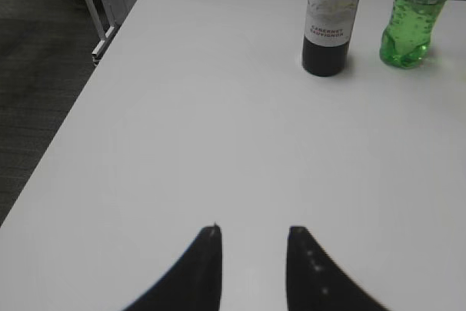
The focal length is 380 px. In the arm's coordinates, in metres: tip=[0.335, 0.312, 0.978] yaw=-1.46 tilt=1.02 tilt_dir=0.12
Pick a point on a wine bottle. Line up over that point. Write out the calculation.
Wine bottle: at (333, 1)
Going straight down, the gripper lands: below the picture
Error right in the picture: about 0.089 m
Error up in the picture: about 0.349 m
Picture right, in the arm's axes = (cos(yaw), sin(yaw)) = (cos(-1.46), sin(-1.46)) = (0.111, -0.994)
Picture up, in the arm's axes = (-sin(yaw), cos(yaw)) = (0.994, 0.111)
Move = error right * picture right + error up * picture up = 0.089 * (0.111, -0.994) + 0.349 * (0.994, 0.111) = (0.357, -0.050) m
New position = tip + move = (0.335, 0.312) + (0.357, -0.050) = (0.692, 0.262) m
Distance to move = sqrt(0.357^2 + (-0.050)^2) = 0.360 m
Lined up before moving (within 0.02 m)? 0.360 >= 0.02, so no
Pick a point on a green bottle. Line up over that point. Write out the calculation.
Green bottle: at (420, 0)
Going straight down, the gripper lands: below the picture
Error right in the picture: about 0.198 m
Error up in the picture: about 0.378 m
Picture right, in the arm's axes = (cos(yaw), sin(yaw)) = (cos(-1.46), sin(-1.46)) = (0.111, -0.994)
Picture up, in the arm's axes = (-sin(yaw), cos(yaw)) = (0.994, 0.111)
Move = error right * picture right + error up * picture up = 0.198 * (0.111, -0.994) + 0.378 * (0.994, 0.111) = (0.398, -0.155) m
New position = tip + move = (0.335, 0.312) + (0.398, -0.155) = (0.733, 0.157) m
Distance to move = sqrt(0.398^2 + (-0.155)^2) = 0.427 m
Lined up before moving (within 0.02 m)? 0.427 >= 0.02, so no
